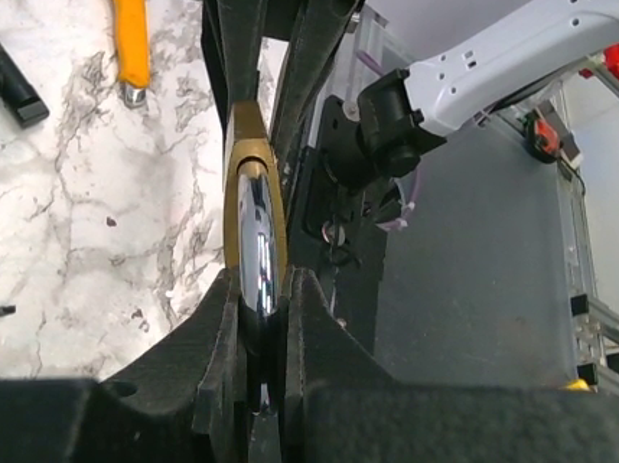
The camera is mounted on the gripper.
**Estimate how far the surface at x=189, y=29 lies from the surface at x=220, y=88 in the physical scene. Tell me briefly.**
approx 15.8 inches

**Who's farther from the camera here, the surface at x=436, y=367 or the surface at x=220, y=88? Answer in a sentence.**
I think the surface at x=436, y=367.

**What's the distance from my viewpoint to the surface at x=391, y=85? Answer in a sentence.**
The surface at x=391, y=85 sits about 21.5 inches away.

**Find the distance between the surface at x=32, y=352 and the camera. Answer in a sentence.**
It's about 15.5 inches away.

